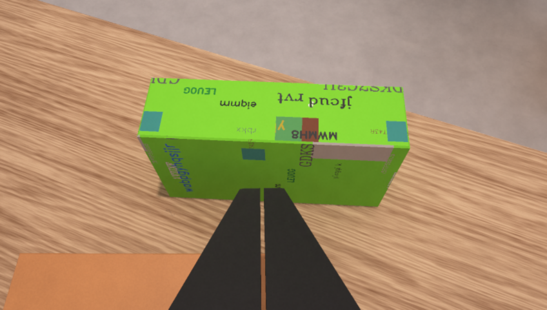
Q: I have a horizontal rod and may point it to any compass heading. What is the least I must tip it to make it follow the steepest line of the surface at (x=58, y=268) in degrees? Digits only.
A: 0
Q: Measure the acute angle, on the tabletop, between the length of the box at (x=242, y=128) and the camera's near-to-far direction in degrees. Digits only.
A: 86
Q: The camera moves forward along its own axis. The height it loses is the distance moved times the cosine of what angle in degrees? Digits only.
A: 29
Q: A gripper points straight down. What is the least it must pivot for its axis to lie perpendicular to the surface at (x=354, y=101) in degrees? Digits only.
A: 0
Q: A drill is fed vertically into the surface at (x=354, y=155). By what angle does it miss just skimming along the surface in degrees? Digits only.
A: 0
